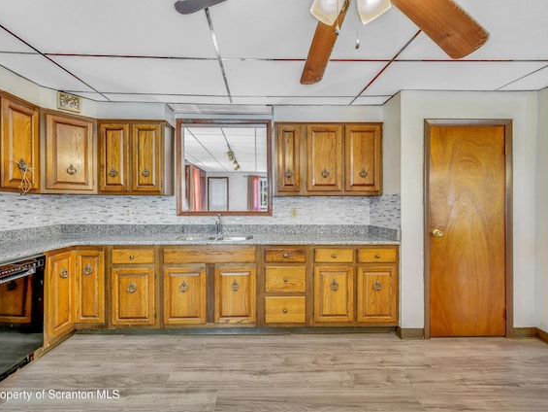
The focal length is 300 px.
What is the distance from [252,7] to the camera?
62.1 inches

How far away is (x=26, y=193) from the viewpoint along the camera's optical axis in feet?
8.01

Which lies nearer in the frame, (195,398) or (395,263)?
(195,398)

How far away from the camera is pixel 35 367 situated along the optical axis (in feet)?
6.99

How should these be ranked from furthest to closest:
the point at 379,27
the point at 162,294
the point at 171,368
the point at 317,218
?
the point at 317,218, the point at 162,294, the point at 171,368, the point at 379,27

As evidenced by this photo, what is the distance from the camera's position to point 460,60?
87.3 inches

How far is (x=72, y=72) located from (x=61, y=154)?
0.76 metres

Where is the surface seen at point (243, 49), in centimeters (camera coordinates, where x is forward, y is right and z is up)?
(199, -20, 105)

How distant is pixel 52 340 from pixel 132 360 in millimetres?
692

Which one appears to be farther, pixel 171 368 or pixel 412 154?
pixel 412 154

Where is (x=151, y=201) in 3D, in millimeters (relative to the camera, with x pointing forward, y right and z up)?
(3228, -1344, 48)

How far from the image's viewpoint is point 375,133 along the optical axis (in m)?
3.09

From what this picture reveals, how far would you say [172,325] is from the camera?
106 inches

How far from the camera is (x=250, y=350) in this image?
2486mm

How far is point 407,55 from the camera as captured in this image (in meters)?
2.13

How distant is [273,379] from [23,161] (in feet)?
8.40

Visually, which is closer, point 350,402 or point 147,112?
point 350,402

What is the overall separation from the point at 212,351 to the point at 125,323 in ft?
2.88

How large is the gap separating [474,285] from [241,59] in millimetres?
2768

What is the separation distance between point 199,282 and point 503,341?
9.03 ft

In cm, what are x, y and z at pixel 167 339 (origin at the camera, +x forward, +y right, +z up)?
(265, -96, -120)

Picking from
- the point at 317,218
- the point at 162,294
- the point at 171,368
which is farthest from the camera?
the point at 317,218

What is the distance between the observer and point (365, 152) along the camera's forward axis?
10.1ft
